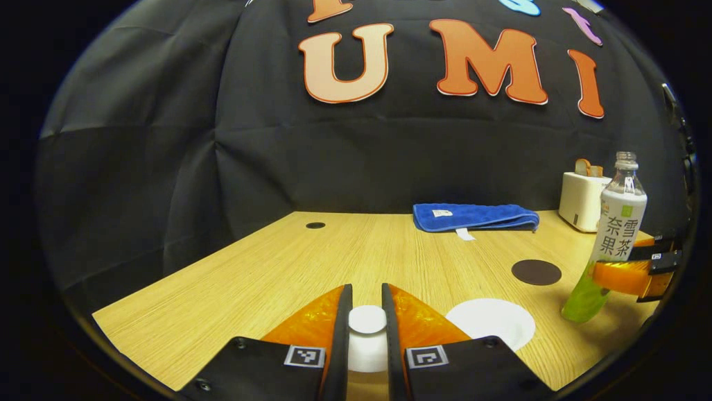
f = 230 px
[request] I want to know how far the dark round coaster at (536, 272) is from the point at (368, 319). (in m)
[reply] 0.335 meters
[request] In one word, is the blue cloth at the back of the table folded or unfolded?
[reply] Folded
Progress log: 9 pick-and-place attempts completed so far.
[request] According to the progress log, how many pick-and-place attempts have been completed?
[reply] 9 attempts
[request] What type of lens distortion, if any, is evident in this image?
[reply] Wide-angle fisheye distortion
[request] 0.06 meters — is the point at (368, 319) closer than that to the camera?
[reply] No
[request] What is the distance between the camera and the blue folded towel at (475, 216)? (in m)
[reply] 0.530 meters
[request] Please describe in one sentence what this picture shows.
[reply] A robot gripper with orange fingers is positioned over a light wooden table holding a blue cloth, round mats, a white appliance and a bottle, with a black fabric backdrop bearing large letters behind it.
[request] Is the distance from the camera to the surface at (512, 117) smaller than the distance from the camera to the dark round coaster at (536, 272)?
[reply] No
